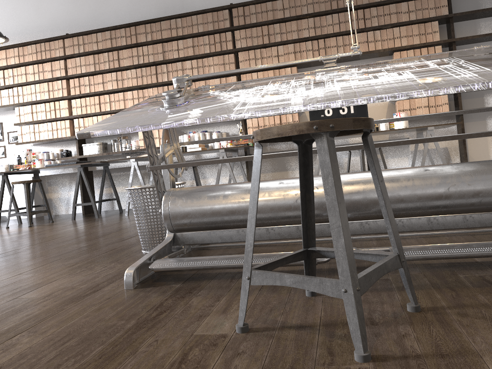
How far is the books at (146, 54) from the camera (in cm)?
557.4
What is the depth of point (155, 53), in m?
5.516
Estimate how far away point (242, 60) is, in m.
5.272
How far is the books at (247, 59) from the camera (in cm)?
528.7
